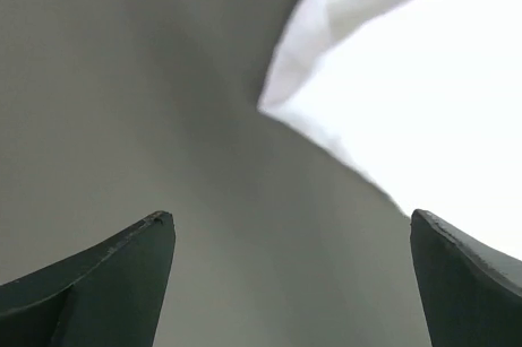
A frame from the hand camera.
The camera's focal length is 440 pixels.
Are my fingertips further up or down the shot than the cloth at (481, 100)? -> The fingertips are further down in the shot.
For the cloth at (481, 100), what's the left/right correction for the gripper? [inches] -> About 4.2 inches to the right, I think.
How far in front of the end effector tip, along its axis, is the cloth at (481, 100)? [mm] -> Roughly 109 millimeters ahead of the tips.
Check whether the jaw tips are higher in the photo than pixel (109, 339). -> Yes.
